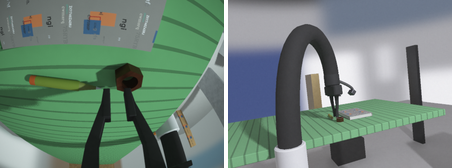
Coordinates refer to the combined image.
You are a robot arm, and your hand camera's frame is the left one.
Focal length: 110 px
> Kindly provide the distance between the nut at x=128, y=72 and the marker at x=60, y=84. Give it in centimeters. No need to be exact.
8 cm.
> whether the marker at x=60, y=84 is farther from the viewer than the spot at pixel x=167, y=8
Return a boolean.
True
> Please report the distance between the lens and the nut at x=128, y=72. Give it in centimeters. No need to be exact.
12 cm.
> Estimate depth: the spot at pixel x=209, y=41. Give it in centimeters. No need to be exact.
11 cm.
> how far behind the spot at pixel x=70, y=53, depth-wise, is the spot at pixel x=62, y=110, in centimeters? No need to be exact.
7 cm.
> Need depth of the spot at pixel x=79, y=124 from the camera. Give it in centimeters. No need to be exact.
23 cm.
